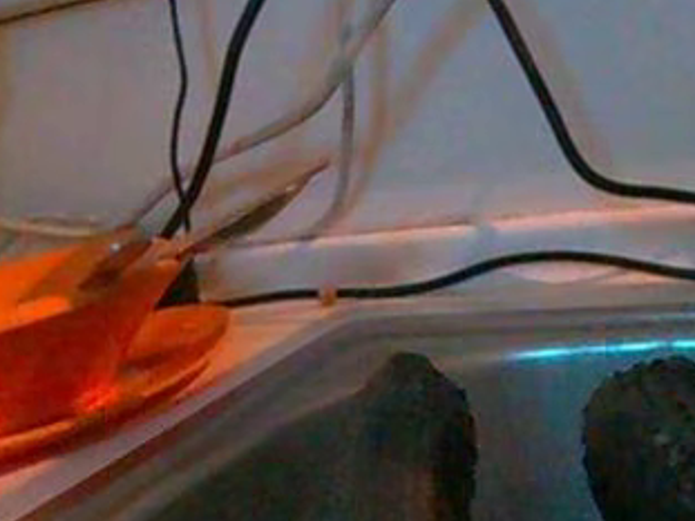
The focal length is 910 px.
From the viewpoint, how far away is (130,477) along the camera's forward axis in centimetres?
33.3

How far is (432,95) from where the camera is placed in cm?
50.2

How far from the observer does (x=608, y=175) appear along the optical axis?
460 millimetres

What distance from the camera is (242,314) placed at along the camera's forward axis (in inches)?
21.48

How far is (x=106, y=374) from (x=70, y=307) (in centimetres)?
5.9

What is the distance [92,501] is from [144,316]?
4.28 inches

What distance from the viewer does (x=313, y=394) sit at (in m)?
0.398

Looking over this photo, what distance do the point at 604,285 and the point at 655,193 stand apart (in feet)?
0.239

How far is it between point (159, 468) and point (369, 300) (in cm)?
21.3

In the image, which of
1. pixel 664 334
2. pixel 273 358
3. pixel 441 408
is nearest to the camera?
pixel 441 408

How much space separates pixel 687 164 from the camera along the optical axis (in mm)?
438

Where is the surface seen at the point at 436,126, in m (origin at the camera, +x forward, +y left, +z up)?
(0.506, -0.051, 0.074)

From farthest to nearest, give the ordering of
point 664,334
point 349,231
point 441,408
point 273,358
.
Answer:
point 349,231
point 273,358
point 664,334
point 441,408

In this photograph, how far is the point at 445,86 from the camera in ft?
1.630

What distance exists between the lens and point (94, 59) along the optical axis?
0.591 metres

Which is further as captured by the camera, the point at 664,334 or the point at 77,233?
the point at 77,233

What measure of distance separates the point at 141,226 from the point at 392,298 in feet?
0.584

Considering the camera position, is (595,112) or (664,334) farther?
(595,112)

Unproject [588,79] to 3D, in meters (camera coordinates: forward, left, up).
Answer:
(0.452, -0.123, 0.092)

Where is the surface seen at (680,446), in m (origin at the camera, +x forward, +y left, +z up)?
(0.075, -0.029, -0.016)

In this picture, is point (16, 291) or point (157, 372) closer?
point (157, 372)

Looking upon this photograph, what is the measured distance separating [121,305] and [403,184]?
198mm

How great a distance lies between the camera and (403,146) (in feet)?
1.704
